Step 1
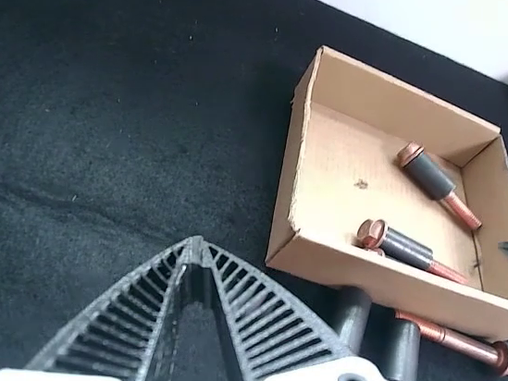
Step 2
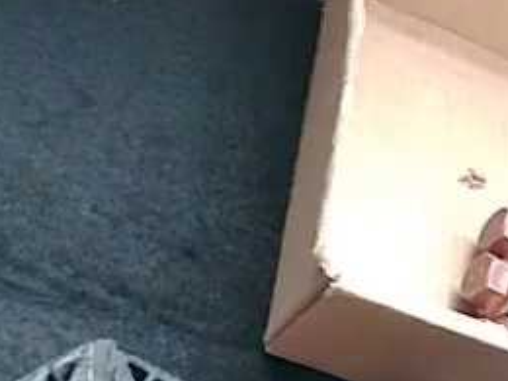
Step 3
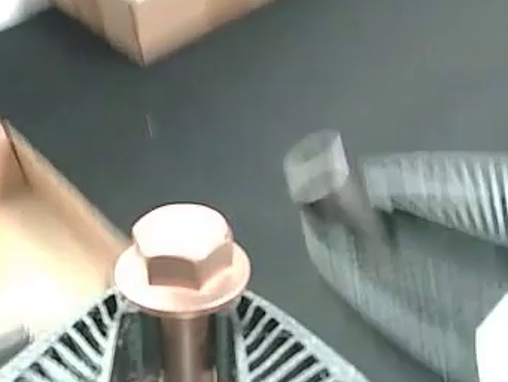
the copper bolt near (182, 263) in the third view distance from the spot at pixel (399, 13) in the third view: 17.4 inches
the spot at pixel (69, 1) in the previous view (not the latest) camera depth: 10.1 inches
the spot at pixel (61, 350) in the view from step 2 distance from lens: 7.8 inches
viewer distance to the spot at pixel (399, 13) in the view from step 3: 20.1 inches
